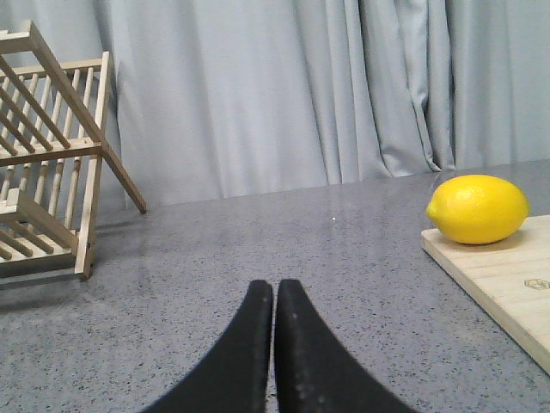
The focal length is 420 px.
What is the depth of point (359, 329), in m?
0.32
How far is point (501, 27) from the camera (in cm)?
76.1
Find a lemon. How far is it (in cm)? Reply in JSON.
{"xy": [478, 208], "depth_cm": 37.1}
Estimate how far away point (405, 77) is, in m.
0.73
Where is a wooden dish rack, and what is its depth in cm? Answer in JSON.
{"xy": [46, 163], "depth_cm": 57.3}
